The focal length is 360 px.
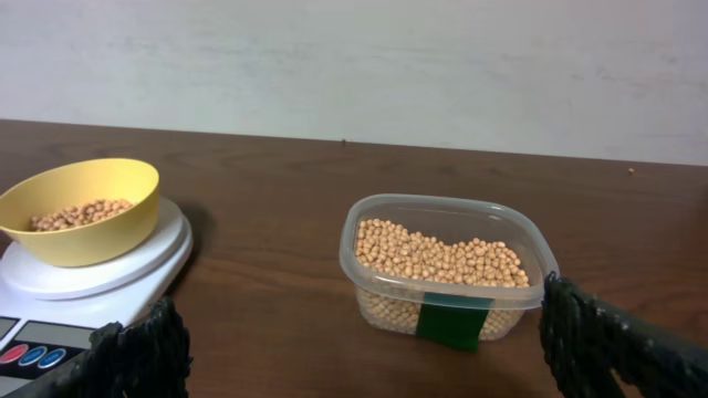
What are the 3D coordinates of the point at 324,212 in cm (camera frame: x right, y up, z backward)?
(-3.1, -1.9, -43.5)

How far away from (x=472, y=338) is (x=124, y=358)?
10.07 inches

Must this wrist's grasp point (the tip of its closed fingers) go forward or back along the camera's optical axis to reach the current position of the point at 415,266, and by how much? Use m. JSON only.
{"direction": "forward", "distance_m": 0.188}

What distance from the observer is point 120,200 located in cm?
35.1

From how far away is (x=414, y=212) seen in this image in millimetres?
330

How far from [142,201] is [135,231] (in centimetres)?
2.9

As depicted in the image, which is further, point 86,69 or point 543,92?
point 86,69

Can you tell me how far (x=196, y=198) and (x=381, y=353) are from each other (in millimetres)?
306

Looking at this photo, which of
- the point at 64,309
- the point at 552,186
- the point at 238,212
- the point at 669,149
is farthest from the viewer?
the point at 669,149

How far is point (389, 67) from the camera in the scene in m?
0.55

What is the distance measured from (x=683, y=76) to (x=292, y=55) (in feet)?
1.89

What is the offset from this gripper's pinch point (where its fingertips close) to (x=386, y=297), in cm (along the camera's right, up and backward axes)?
(2.6, -3.8, -16.3)

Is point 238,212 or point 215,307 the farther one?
point 238,212

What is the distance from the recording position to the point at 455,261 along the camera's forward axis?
0.31 metres

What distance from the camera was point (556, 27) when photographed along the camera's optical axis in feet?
1.64

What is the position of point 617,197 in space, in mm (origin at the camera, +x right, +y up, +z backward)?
(372, 0, -495)

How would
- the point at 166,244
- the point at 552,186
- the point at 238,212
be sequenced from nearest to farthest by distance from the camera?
the point at 166,244, the point at 238,212, the point at 552,186

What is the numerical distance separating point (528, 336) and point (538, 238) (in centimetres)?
8.3

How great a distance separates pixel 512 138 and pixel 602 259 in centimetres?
26.4

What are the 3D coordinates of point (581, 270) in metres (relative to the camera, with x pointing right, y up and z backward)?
(0.236, -0.075, -0.364)

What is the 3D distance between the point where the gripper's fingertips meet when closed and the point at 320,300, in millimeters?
232

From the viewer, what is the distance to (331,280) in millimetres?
341

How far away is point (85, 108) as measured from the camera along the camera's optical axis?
63.2 centimetres

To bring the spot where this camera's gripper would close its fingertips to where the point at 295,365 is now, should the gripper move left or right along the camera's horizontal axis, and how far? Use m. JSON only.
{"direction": "left", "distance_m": 0.040}

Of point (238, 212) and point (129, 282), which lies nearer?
point (129, 282)

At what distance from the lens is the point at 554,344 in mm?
88

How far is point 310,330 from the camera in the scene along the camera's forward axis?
29.2 centimetres
